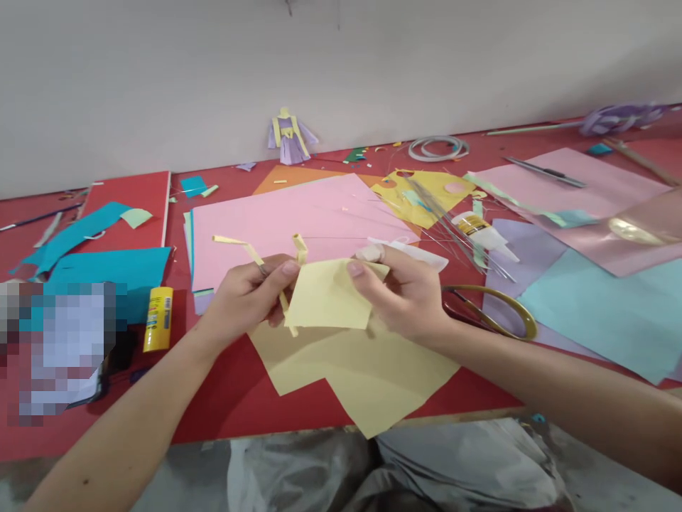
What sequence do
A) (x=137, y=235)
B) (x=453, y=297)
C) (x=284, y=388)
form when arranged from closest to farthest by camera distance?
(x=284, y=388) → (x=453, y=297) → (x=137, y=235)

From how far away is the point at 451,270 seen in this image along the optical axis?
1.028ft

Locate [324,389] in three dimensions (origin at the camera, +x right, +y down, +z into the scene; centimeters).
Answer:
(-1.8, 17.7, 22.6)

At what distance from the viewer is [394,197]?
382mm

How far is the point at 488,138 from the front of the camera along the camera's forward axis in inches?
19.13

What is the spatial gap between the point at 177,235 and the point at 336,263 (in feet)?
1.014

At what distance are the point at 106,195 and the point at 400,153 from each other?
0.573 m

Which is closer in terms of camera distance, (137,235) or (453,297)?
(453,297)

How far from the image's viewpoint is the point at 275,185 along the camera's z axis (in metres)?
0.395

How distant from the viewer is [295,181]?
40.2 centimetres

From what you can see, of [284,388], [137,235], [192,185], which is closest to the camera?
[284,388]

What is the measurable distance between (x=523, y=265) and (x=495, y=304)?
8.2cm

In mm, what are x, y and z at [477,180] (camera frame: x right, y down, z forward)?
(218, -163, 403)

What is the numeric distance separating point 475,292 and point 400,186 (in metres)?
0.244

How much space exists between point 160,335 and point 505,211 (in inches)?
20.31

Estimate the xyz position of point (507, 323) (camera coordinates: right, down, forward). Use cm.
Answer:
(17.8, 9.9, 27.9)

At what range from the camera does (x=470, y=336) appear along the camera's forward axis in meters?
0.208

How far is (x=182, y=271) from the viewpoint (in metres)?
0.297

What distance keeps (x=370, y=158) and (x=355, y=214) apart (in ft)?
0.635

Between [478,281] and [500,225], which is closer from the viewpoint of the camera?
[478,281]

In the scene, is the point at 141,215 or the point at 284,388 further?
the point at 141,215

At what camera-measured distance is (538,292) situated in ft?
0.985

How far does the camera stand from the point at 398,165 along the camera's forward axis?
43.3 cm
